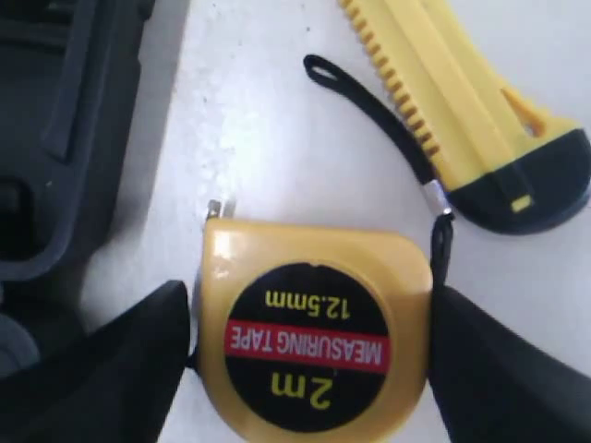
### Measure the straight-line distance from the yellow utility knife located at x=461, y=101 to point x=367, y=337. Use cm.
6.3 cm.

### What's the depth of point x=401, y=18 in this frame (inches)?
4.7 in.

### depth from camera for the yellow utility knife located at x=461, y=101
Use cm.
11.5 cm.

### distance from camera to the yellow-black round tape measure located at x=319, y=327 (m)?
0.091 m.

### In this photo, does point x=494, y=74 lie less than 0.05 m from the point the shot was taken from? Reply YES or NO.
NO.

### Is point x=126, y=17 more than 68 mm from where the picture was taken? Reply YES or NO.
YES.

